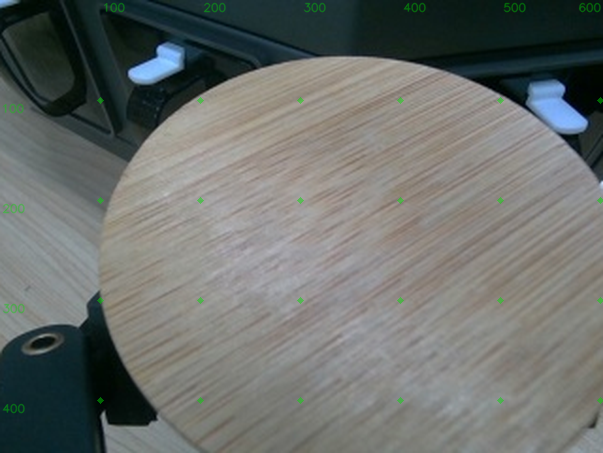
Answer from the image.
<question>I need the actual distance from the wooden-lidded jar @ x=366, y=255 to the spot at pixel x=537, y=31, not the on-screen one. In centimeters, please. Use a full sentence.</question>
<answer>The 3D distance between the wooden-lidded jar @ x=366, y=255 and the spot at pixel x=537, y=31 comes to 11.0 centimeters.</answer>
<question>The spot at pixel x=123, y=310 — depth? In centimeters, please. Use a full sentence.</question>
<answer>The spot at pixel x=123, y=310 lies at roughly 6.2 centimeters from the camera.</answer>
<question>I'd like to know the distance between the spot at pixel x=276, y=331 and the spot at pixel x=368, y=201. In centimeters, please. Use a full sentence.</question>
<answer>The Euclidean distance from the spot at pixel x=276, y=331 to the spot at pixel x=368, y=201 measures 2.8 centimeters.</answer>
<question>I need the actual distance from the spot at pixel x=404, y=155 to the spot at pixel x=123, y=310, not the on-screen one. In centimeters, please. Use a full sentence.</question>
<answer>The distance from the spot at pixel x=404, y=155 to the spot at pixel x=123, y=310 is 5.5 centimeters.</answer>
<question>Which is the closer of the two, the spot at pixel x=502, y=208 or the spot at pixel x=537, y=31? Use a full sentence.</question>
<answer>In the comparison between the spot at pixel x=502, y=208 and the spot at pixel x=537, y=31, the closer to the camera is the spot at pixel x=502, y=208.</answer>
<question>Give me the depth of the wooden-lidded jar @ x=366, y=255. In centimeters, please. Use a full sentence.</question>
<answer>The wooden-lidded jar @ x=366, y=255 sits 6.7 centimeters from the camera.</answer>
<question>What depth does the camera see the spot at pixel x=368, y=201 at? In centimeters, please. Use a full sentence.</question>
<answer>The estimated depth of the spot at pixel x=368, y=201 from the camera is 7.2 centimeters.</answer>
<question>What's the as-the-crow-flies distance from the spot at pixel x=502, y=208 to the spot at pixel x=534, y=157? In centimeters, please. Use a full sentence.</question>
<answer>Between the spot at pixel x=502, y=208 and the spot at pixel x=534, y=157, the distance is 1.4 centimeters.</answer>
